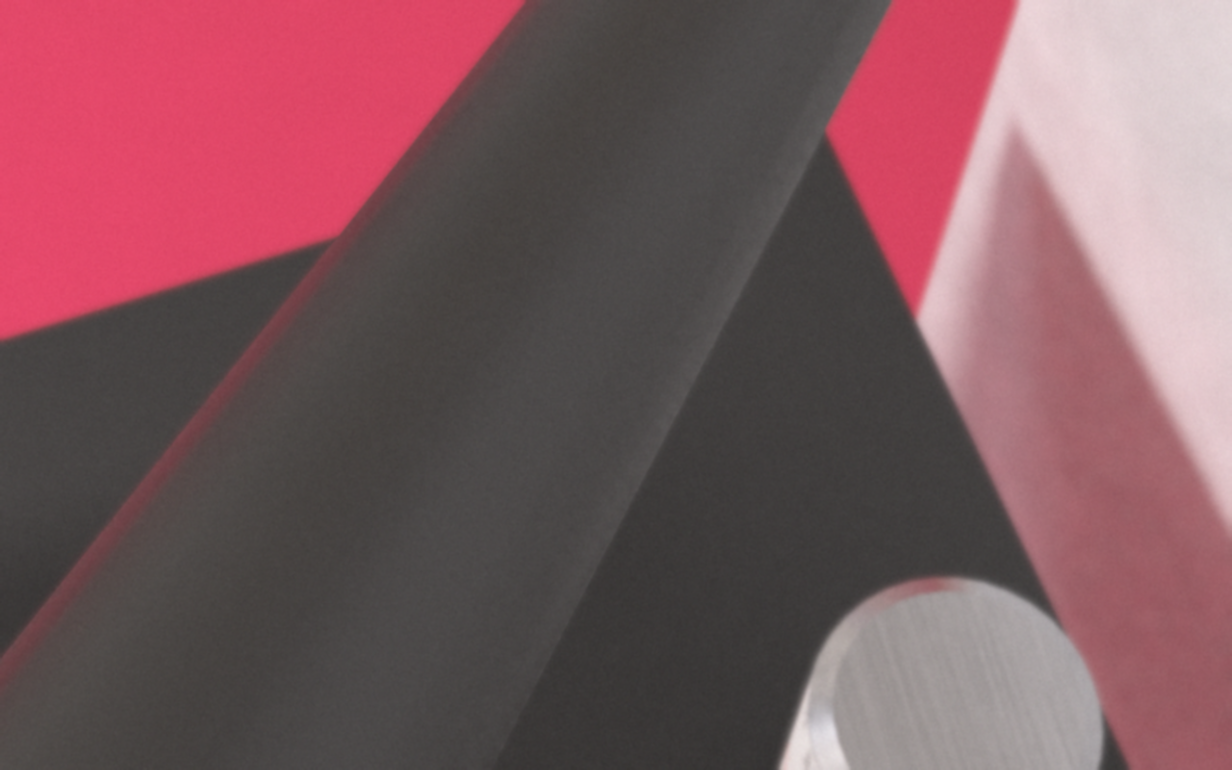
Input: the depth at point (x=125, y=697)? In cm, please.
Output: 15.4
Input: Which of point (x=785, y=68) or point (x=194, y=132) is the shorter distance from the camera?
Output: point (x=785, y=68)
Input: Which is nearest the camera out of point (x=1145, y=159) and point (x=304, y=484)?
Output: point (x=304, y=484)
Input: Is point (x=278, y=418) farther from the camera than point (x=1018, y=593), or is it the other way around?
Output: point (x=1018, y=593)
Input: Based on this photo, what's the distance between point (x=278, y=418) and point (x=1018, y=593)? In cm, please.
Output: 33.5
Input: For the log: distance between point (x=125, y=697) and point (x=304, y=484)? In cm, please.
Output: 2.7
